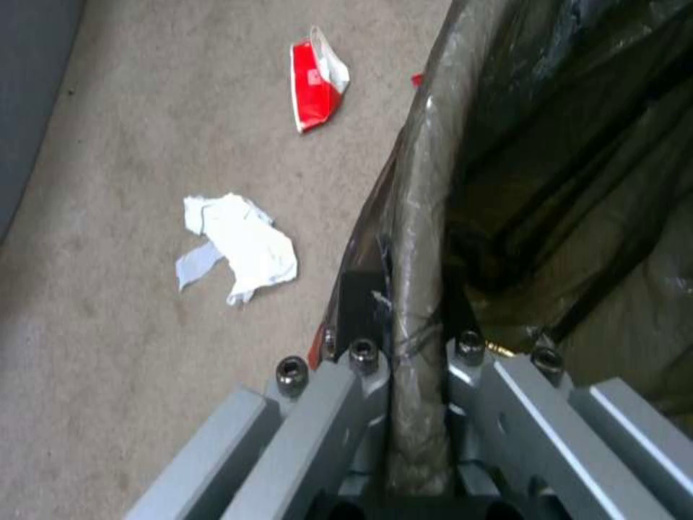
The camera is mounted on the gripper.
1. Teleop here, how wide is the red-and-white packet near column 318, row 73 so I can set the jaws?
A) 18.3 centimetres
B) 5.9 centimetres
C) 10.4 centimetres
C)
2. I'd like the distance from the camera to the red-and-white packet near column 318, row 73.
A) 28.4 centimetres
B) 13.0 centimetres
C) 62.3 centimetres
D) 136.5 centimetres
C)
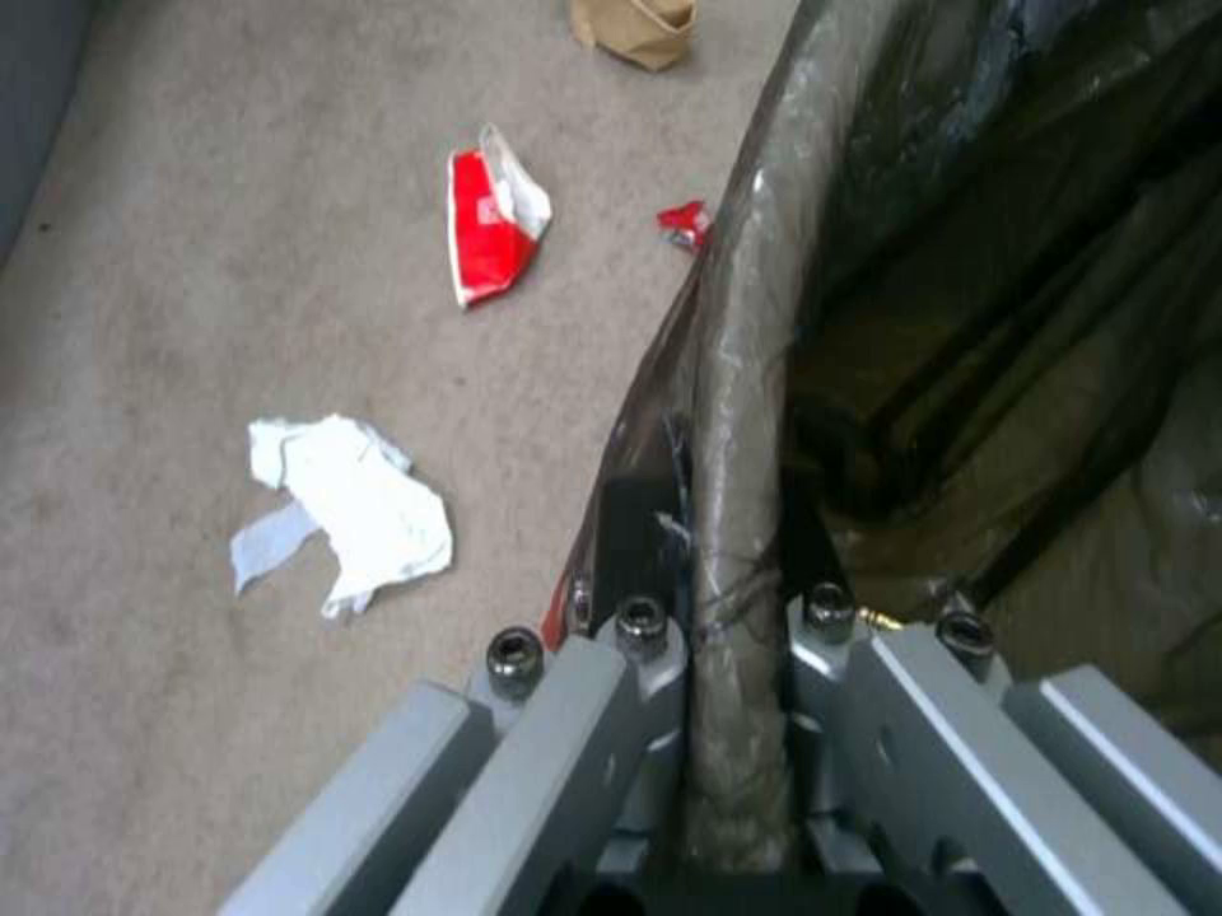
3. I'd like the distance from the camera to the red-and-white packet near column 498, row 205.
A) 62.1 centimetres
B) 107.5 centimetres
A)
